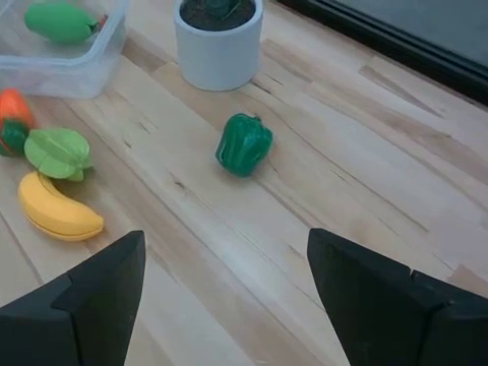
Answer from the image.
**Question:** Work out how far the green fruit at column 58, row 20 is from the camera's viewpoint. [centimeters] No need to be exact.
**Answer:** 41 centimeters

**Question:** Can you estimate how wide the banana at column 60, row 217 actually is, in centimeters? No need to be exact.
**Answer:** 3 centimeters

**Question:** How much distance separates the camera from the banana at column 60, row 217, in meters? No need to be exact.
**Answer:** 0.28 meters

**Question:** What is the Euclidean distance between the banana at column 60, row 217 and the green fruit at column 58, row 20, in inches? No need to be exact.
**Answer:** 11 inches

